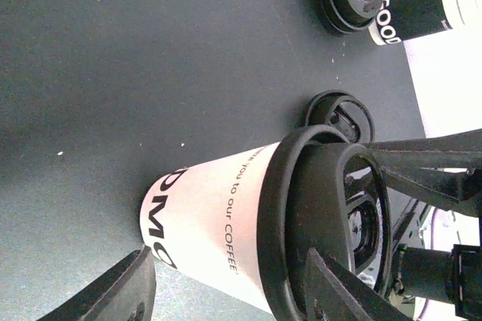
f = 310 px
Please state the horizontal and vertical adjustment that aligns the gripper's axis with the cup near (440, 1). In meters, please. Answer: right 0.247 meters, up 0.084 meters
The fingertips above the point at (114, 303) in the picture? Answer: yes
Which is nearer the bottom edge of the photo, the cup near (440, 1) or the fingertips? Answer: the fingertips
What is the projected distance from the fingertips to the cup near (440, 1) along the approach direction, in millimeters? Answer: 345 millimeters
